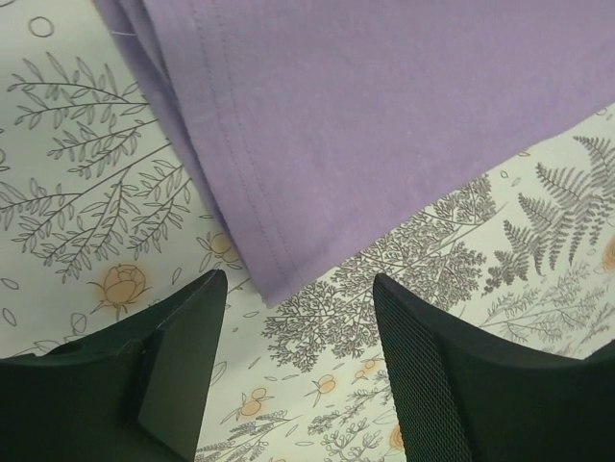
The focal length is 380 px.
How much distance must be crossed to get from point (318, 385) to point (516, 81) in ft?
0.653

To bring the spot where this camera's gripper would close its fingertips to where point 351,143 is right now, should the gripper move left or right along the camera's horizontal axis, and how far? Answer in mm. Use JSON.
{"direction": "right", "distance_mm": 25}

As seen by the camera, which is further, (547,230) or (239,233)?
(547,230)

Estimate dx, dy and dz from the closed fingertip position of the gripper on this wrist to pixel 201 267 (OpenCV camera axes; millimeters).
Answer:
(-43, -3, 19)

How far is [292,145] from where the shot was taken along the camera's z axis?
15.8 centimetres

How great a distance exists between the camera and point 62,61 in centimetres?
12.1

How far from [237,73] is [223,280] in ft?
0.263

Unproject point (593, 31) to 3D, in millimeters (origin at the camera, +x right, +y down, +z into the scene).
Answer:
(153, -106, 194)

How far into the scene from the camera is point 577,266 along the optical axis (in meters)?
0.277

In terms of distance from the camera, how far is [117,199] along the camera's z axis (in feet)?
0.473

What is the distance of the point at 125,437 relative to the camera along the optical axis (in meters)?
0.069

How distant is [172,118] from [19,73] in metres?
0.047

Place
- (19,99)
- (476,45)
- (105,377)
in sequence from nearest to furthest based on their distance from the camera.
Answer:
(105,377) → (19,99) → (476,45)

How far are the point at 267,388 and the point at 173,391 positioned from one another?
5.15 inches

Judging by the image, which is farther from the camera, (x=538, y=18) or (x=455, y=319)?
(x=538, y=18)

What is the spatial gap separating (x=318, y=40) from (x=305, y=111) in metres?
0.027

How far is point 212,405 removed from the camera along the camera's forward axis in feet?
0.668

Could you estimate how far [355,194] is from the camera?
0.181 meters

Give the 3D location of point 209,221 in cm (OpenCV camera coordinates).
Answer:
(-3.8, -0.5, 16.0)

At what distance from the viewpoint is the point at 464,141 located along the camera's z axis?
0.193m

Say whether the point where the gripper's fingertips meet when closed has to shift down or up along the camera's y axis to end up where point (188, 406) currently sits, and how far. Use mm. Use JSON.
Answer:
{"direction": "down", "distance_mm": 30}

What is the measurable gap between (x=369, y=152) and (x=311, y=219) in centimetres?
4.1

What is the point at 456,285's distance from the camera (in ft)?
0.774

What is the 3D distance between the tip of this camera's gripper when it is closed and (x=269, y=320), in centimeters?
5.3

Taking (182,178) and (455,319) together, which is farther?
(182,178)

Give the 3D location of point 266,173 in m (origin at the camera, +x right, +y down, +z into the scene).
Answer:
(-0.014, -0.025, 0.156)

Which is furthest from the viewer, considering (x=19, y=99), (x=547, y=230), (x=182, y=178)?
(x=547, y=230)
